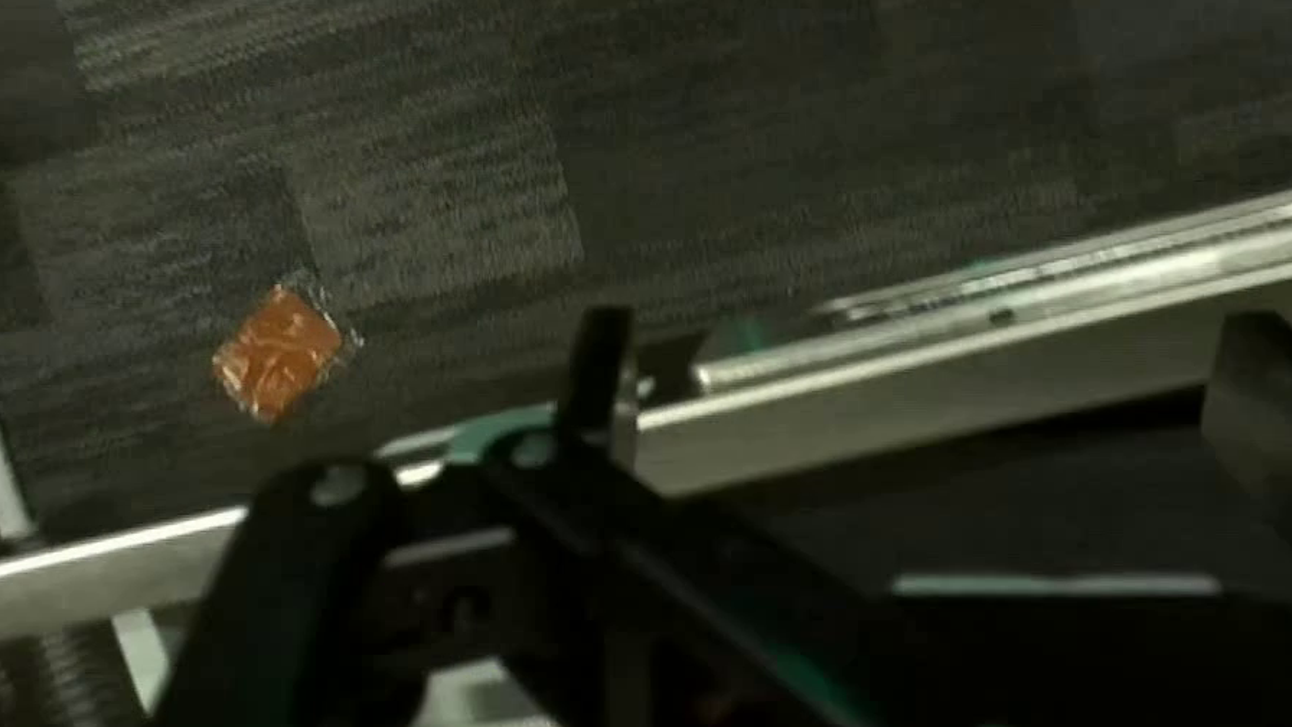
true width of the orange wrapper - 0.4 feet
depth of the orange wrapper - 4.4 feet
